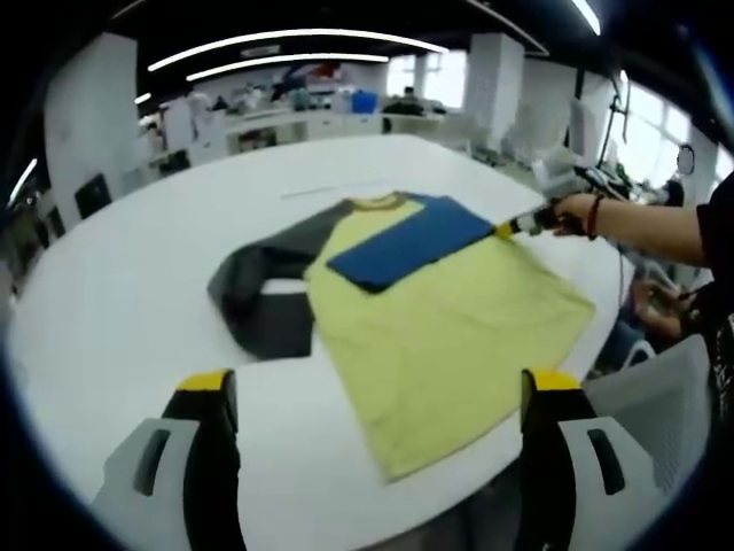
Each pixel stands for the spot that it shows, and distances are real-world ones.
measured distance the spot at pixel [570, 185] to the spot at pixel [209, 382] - 43.1 centimeters
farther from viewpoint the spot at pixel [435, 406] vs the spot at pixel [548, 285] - The spot at pixel [548, 285]
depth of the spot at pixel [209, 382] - 7.4 centimeters
